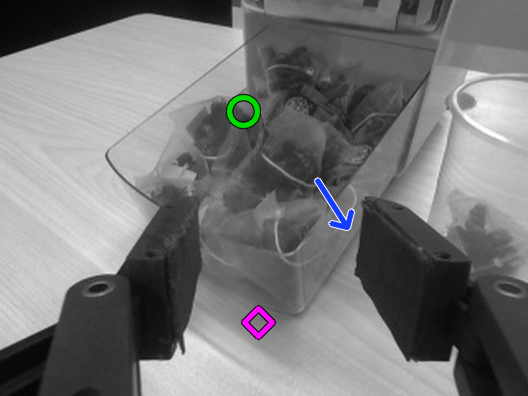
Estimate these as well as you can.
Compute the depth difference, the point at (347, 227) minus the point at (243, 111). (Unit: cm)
-3.5
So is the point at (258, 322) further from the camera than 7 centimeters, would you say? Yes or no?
Yes
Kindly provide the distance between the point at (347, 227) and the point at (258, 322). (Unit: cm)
6.6
